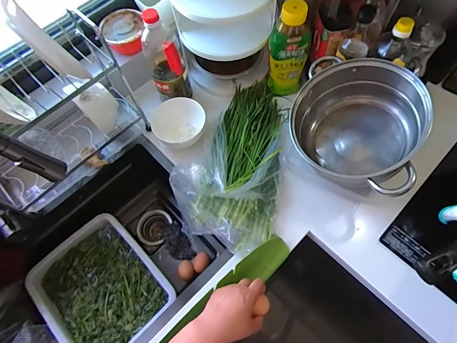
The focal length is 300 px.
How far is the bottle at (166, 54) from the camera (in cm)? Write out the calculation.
Edges: (147, 8), (179, 96)
Real span ≈ 21.7 cm
Apparent span = √((179 - 147)² + (96 - 8)²) = 94 px
Distance from the camera = focal length × real span / apparent span = 300 × 21.7 / 94 = 69.3 cm
